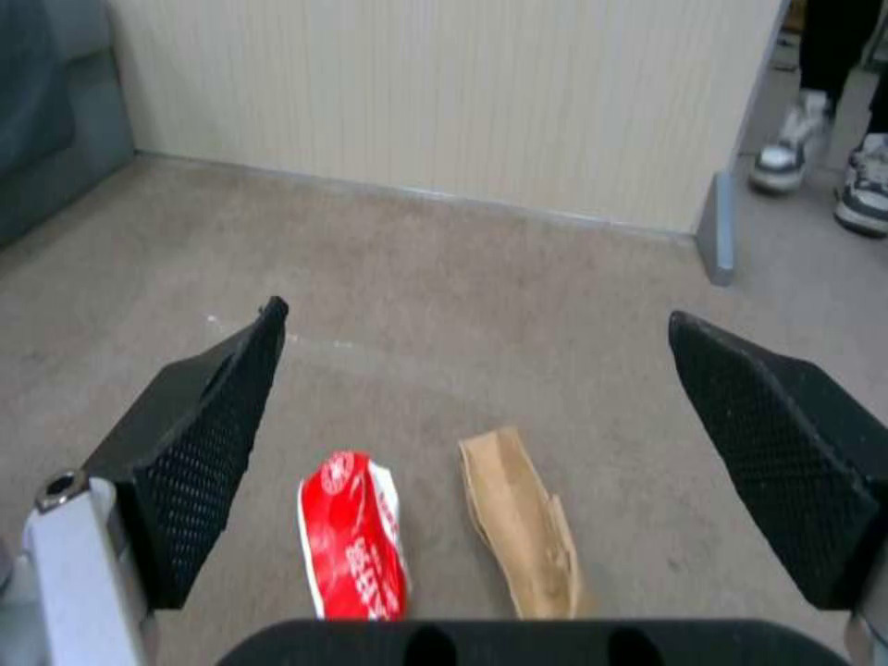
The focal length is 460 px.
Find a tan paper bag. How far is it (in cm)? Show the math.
Position in the image: (519, 521)
Edges: (485, 541), (563, 515)
Apparent size = √((563 - 485)² + (541 - 515)²) = 82 px
True size ≈ 7.4 cm
Distance from the camera = focal length × true size / apparent size = 460 × 7.4 / 82 = 41.5 cm
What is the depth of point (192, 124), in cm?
95.8
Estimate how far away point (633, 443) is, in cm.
55.8
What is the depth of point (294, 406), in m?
0.56
